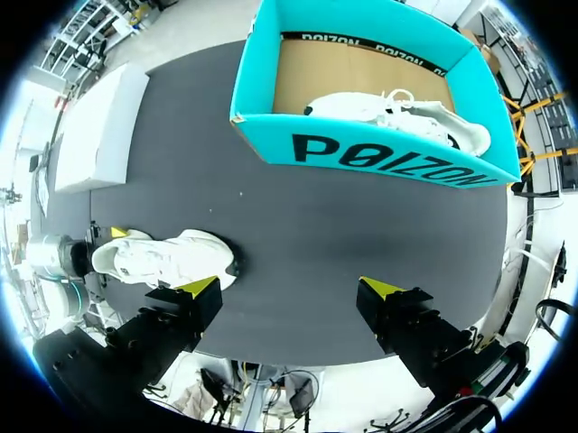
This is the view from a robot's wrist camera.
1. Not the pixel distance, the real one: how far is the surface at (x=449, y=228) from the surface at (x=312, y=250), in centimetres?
Looks like 27.7 centimetres.
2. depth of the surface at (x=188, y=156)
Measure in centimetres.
It's about 30.1 centimetres away.
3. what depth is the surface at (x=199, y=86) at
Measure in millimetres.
Estimated at 296 millimetres.
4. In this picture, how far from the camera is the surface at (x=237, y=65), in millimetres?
290 millimetres from the camera.
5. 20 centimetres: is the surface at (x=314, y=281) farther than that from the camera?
Yes
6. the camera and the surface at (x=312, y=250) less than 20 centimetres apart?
No
